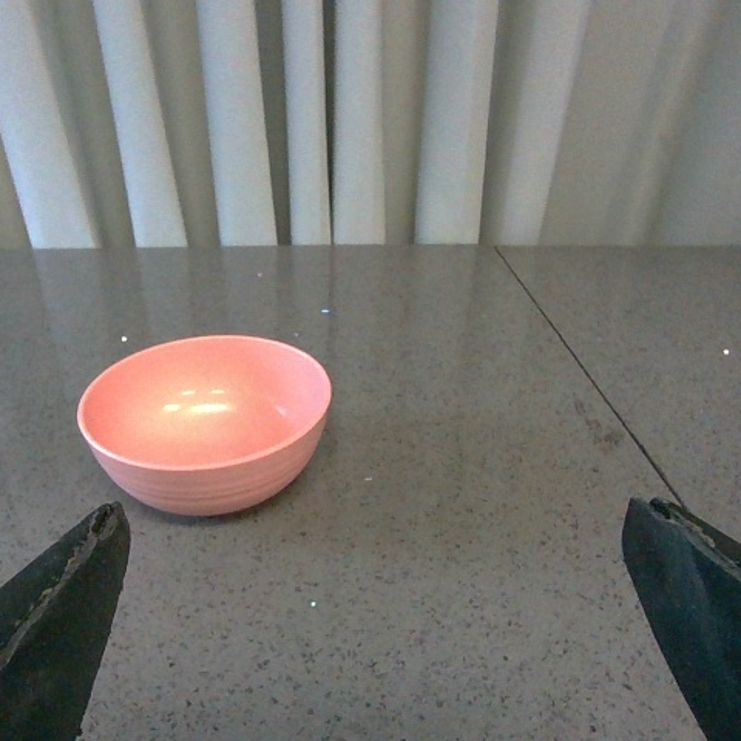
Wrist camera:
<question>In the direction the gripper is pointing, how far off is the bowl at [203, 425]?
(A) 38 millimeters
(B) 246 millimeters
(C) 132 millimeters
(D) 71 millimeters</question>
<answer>(B) 246 millimeters</answer>
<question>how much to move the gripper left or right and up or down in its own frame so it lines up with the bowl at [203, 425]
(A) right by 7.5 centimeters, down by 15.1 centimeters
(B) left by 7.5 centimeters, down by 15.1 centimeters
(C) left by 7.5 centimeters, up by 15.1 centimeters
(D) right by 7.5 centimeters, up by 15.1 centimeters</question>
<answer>(B) left by 7.5 centimeters, down by 15.1 centimeters</answer>
